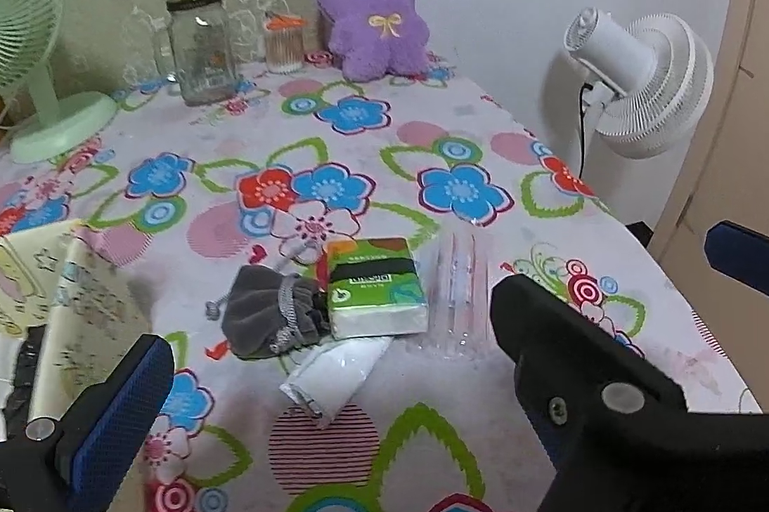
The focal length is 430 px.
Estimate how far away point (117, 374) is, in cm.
8.7
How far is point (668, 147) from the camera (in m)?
0.562
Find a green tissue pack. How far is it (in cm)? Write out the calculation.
Position in the image: (377, 296)
Edges: (328, 290), (420, 283)
Apparent size = √((420 - 328)² + (290 - 283)²) = 92 px
Actual size ≈ 5.1 cm
Distance = focal length × actual size / apparent size = 430 × 5.1 / 92 = 23.8 cm
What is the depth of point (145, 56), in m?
0.589
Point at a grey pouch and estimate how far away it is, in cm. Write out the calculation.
Position in the image: (272, 315)
Edges: (223, 317), (323, 301)
Apparent size = √((323 - 223)² + (317 - 301)²) = 101 px
Actual size ≈ 5.9 cm
Distance = focal length × actual size / apparent size = 430 × 5.9 / 101 = 25.1 cm
